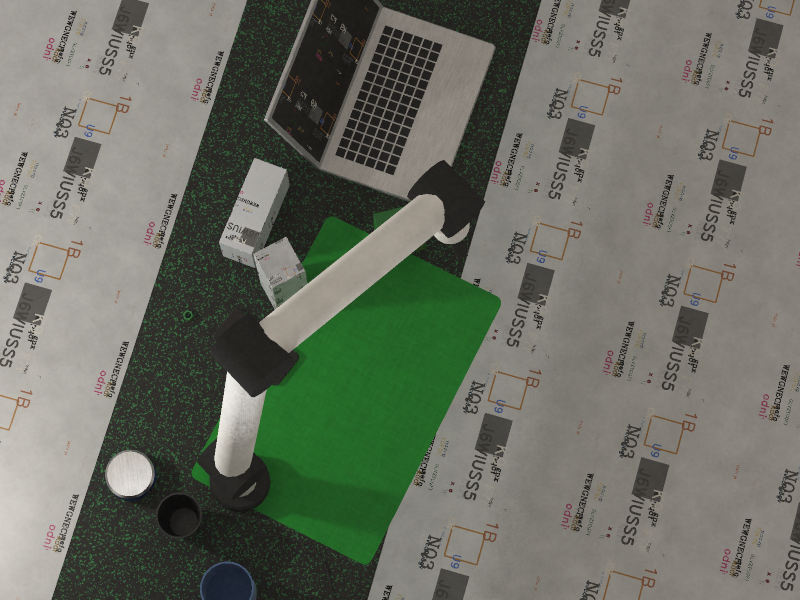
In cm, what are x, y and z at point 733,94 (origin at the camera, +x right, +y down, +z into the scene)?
(72.0, -44.4, 445.7)

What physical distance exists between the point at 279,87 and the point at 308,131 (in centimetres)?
12.8

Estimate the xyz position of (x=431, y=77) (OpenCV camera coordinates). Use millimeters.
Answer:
(57, -403, 3736)

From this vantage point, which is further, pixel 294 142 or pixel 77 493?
pixel 77 493

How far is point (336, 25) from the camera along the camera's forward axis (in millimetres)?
3648

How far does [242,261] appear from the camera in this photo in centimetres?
364.9

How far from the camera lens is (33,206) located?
14.410 feet

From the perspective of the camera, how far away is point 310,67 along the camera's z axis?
360.4 centimetres

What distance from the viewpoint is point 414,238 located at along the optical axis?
2978 mm

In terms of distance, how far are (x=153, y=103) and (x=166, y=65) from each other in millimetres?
90

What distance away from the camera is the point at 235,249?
11.748ft

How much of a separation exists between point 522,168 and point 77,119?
961mm

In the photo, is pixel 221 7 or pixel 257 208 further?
pixel 221 7

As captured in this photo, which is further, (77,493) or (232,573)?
(77,493)

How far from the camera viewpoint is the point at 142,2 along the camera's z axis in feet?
14.773

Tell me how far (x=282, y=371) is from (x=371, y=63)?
1020 millimetres

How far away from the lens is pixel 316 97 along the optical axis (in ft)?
11.937
